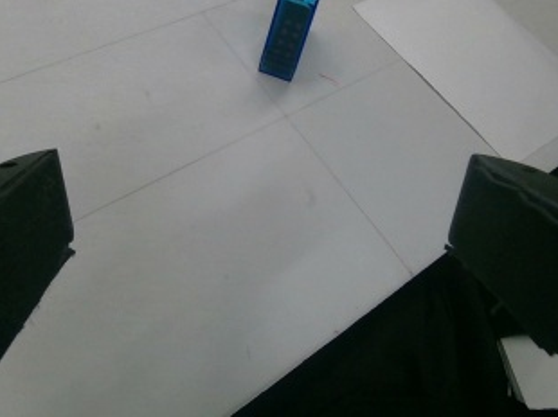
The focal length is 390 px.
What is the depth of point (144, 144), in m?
0.20
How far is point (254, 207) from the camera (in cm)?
19.2
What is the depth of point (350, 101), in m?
0.23
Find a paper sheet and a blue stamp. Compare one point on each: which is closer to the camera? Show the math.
Paper sheet: at (476, 60), depth ≈ 25.9 cm
Blue stamp: at (290, 33), depth ≈ 20.3 cm
Depths: 20.3 < 25.9
Answer: blue stamp
